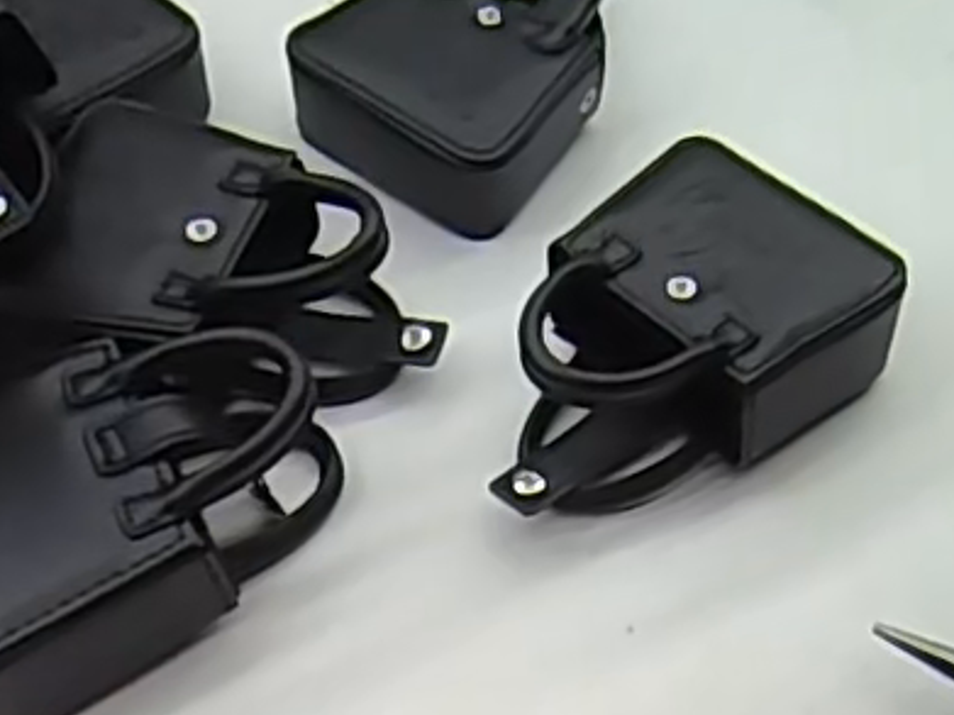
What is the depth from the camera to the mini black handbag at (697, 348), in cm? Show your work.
Opposite edges: (518, 325), (896, 325)
Actual size across the line of sight ≈ 9.6 cm
Size in pixels = 896 - 518 = 378 px
Focal length ≈ 1370 px
Depth = focal length * actual size / size in pixels = 1370 * 9.6 / 378 = 34.8 cm
